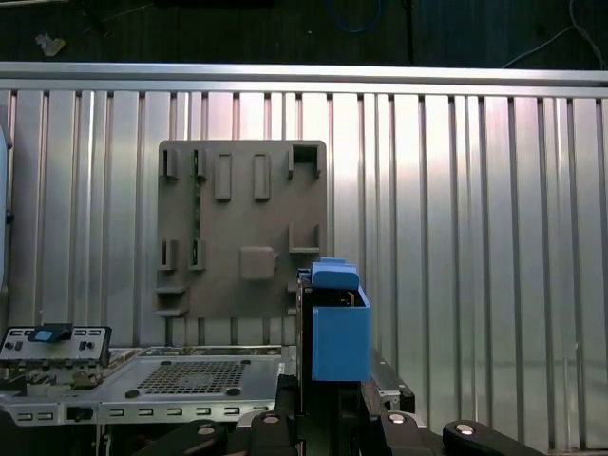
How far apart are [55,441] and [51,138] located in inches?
13.85

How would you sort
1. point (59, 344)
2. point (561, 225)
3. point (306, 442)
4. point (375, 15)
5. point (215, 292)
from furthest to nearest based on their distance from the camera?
1. point (375, 15)
2. point (561, 225)
3. point (215, 292)
4. point (59, 344)
5. point (306, 442)

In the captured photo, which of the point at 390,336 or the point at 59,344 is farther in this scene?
the point at 390,336

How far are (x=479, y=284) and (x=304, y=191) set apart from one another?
251mm

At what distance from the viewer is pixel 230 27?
4.318 feet

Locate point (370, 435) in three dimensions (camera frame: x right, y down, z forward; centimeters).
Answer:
(2.0, 6.2, 11.3)

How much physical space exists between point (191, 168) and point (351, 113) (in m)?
0.212

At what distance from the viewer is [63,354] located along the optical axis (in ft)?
1.050

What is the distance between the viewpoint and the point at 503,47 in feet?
4.433

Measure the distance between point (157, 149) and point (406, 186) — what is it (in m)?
0.316

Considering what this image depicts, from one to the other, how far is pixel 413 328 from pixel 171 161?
358 mm

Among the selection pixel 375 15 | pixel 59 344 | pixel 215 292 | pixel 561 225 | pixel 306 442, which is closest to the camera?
pixel 306 442

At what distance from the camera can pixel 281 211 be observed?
0.460 m

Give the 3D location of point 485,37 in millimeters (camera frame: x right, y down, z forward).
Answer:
(659, -709, 1350)

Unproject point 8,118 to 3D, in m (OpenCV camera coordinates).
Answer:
(-0.366, -0.141, 0.458)

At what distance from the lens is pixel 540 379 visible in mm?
471

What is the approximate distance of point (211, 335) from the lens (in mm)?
458

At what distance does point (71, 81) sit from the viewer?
1.521ft

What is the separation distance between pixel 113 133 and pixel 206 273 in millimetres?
210

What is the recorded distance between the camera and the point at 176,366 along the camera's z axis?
370mm

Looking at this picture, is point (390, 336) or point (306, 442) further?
point (390, 336)

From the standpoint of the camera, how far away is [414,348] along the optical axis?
46.8 centimetres

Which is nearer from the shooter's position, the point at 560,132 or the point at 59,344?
the point at 59,344
